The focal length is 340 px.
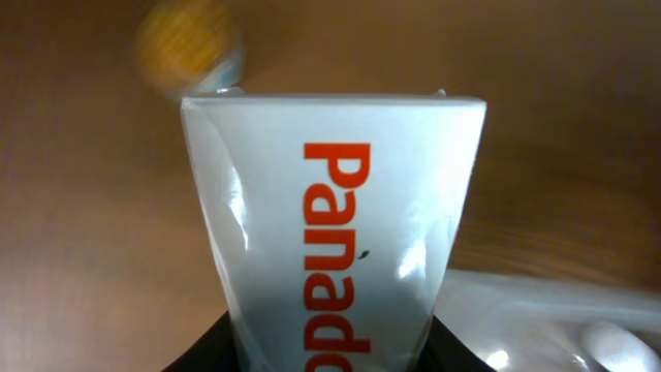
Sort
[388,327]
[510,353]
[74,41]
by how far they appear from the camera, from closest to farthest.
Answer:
[388,327] < [74,41] < [510,353]

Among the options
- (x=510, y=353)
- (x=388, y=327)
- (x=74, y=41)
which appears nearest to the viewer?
(x=388, y=327)

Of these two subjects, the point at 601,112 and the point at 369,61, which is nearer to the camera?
the point at 369,61

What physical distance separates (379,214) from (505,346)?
243 mm

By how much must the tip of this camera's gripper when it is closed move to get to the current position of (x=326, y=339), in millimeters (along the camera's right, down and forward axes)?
(0, -6, -35)

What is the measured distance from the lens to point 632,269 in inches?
10.15

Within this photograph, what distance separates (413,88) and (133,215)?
0.653 feet

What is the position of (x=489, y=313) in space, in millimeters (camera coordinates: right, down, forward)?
(113, 91, 239)

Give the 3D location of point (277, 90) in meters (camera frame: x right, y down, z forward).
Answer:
(-0.035, -0.062, 0.217)

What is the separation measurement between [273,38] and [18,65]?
14.9cm

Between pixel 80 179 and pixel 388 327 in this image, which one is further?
pixel 80 179

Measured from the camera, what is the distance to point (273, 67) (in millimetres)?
217

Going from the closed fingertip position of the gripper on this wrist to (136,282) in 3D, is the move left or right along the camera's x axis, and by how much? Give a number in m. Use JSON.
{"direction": "left", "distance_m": 0.118}

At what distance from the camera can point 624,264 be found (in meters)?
0.26

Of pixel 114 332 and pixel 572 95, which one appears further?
pixel 572 95

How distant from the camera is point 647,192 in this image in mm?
260

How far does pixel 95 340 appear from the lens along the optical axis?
200 millimetres

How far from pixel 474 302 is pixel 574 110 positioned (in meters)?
0.16

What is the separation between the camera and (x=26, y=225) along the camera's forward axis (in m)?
0.20

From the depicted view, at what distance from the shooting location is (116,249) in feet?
0.66

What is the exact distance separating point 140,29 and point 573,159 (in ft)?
1.03

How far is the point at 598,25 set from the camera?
25.5 centimetres

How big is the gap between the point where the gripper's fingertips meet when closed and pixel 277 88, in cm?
16.0

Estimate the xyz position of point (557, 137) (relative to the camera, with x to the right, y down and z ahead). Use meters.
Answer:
(0.169, -0.037, 0.248)

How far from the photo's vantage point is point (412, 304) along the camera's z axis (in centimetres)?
6.1

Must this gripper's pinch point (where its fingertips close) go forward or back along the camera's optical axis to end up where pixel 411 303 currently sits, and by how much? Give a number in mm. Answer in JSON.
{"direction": "back", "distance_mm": 34}

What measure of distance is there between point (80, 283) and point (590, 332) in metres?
0.35
